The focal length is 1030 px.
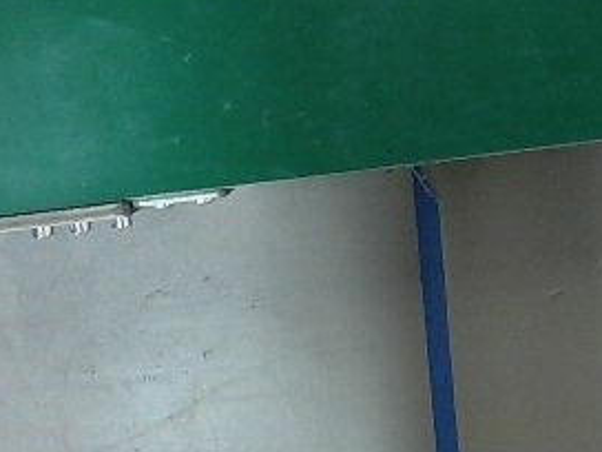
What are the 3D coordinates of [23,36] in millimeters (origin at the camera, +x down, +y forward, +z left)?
(-64, 361, 94)

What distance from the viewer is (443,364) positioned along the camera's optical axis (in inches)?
17.40

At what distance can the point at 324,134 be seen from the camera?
1.178ft

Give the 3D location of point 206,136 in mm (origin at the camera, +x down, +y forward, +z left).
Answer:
(-31, 361, 32)

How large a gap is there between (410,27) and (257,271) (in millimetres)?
134

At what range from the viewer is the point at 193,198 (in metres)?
0.37

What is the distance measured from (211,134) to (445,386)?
161mm

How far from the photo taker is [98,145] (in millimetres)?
363

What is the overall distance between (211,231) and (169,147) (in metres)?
0.08

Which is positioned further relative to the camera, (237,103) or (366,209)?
(366,209)

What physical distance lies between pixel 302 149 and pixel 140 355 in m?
0.14

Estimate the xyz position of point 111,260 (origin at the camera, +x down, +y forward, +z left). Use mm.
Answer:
(15, 441, 80)

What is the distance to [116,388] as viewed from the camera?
1.473ft

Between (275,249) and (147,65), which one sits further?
(275,249)

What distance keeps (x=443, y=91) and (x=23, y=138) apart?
0.481 feet

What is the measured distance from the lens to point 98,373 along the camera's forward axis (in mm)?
448

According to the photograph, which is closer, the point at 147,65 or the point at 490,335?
the point at 147,65

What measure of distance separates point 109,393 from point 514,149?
0.21 metres

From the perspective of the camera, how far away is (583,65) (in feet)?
1.16

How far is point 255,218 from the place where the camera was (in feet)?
1.43

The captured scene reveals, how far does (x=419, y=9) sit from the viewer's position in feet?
1.16
